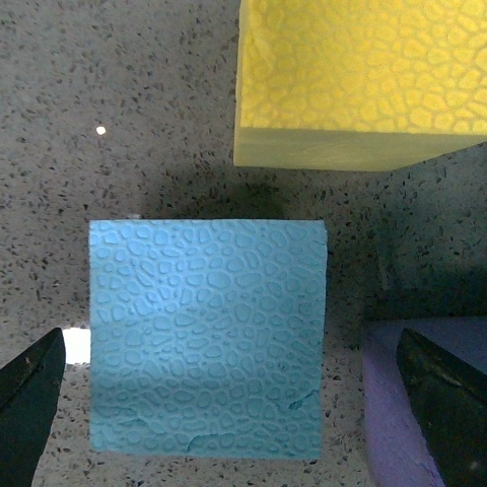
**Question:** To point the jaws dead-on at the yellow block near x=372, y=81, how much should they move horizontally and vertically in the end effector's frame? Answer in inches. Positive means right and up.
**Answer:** [1.2, 2.3]

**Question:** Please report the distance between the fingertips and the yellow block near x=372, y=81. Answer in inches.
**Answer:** 2.6

